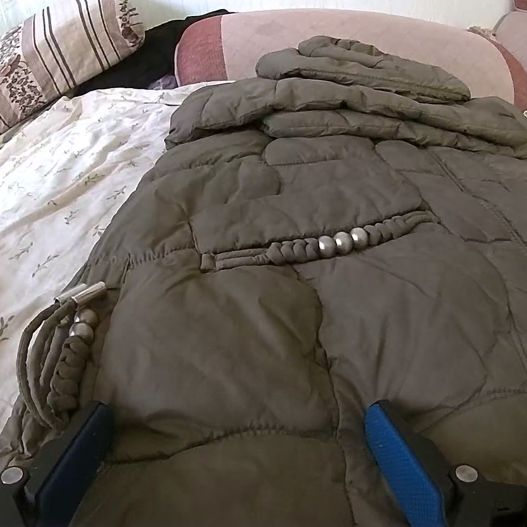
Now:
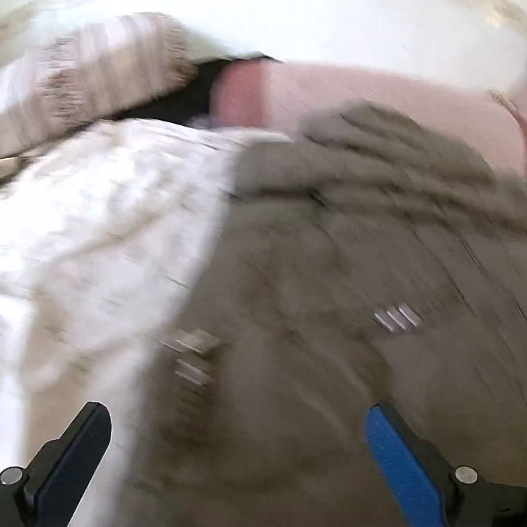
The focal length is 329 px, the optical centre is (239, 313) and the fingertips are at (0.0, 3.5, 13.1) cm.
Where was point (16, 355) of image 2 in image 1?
out of view
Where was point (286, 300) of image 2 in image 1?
[200, 235]
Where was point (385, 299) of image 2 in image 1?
[332, 225]
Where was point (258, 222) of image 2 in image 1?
[189, 160]
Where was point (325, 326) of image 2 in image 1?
[249, 261]
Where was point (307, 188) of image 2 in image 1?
[251, 121]
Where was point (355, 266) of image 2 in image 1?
[296, 192]
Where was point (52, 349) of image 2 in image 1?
out of view
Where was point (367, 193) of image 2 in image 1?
[320, 117]
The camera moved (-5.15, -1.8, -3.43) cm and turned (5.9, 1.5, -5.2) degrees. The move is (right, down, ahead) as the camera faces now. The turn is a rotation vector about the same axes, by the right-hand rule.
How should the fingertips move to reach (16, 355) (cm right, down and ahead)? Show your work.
In image 1: out of view, so can't triangulate
Estimated depth ≈ 18.2 cm
Right of the camera ≈ -14.9 cm
Down from the camera ≈ 2.8 cm
From the fingertips = (right, down, depth) - fingertips = (-14.9, 2.8, 18.2) - (0.0, 3.5, 13.1) = (-14.9, -0.7, 5.1) cm
Between the fingers? no
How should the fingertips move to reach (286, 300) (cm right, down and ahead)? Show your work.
In image 1: (200, 235)
Lens distortion: small
With the camera's turn undone = (200, 235) rotated by (-5.9, -1.5, 5.2) degrees = (198, 266)
Disparity in x = 198 - 286 = -88 px
Pixels from centre = 198 - 239 = -41 px
Depth = (focal length * move right - pixels from centre * move ahead) / disparity = (329 * (-5.15) - (-41) * (-3.43)) / (-88) = (-1694.35 - 140.63) / (-88) = -1834.98 / (-88) = 20.9 cm
Right of the camera = (x - centre x) * depth / focal length = (286 - 239) * 20.9 / 329 = 3.0 cm
Down from the camera = (y - centre y) * depth / focal length = (300 - 313) * 20.9 / 329 = -0.8 cm
From the fingertips = (right, down, depth) - fingertips = (3.0, -0.8, 20.9) - (0.0, 3.5, 13.1) = (3.0, -4.3, 7.8) cm
Between the fingers? no
